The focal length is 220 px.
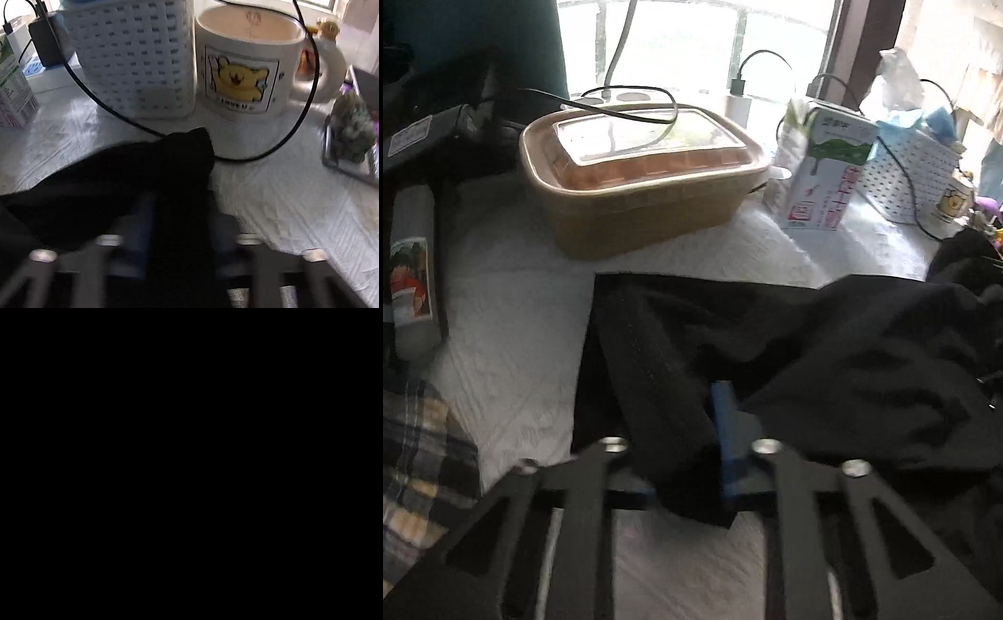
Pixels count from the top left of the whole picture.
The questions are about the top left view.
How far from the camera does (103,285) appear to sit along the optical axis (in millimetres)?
54

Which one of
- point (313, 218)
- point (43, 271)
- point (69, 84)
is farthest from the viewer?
point (69, 84)

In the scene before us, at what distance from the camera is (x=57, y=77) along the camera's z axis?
0.226 metres

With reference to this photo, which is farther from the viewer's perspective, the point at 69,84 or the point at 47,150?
the point at 69,84

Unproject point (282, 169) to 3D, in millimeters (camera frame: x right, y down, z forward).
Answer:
(72, 13, 162)

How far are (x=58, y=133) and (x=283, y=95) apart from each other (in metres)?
0.215

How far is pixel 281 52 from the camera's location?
0.443ft

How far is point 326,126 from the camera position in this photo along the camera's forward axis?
18.1cm

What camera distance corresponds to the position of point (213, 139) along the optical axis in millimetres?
181

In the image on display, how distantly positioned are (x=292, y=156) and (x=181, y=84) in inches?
4.20

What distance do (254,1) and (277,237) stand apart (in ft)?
5.821

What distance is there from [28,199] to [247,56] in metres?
0.202

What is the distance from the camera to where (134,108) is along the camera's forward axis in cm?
18.7

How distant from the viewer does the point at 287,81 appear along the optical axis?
160 millimetres

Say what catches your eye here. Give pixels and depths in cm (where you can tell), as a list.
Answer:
- black cable (302, 117)
- bear mug (248, 61): 14.2 cm
- white basket (130, 47): 13.9 cm
- black pants (108, 183)

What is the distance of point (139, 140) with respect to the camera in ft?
0.603

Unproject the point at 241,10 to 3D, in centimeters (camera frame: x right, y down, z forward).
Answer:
(5.4, -14.2, 18.3)

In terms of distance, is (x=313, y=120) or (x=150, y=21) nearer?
(x=150, y=21)
